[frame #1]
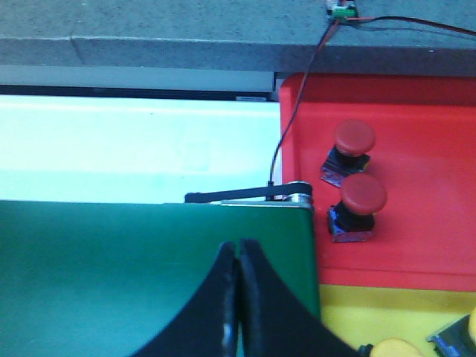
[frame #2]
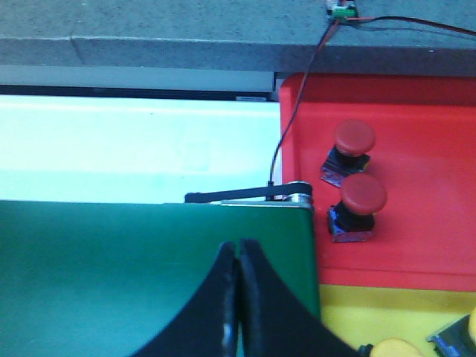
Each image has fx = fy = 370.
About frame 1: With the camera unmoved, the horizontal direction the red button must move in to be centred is left.
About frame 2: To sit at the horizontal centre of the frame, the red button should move left.
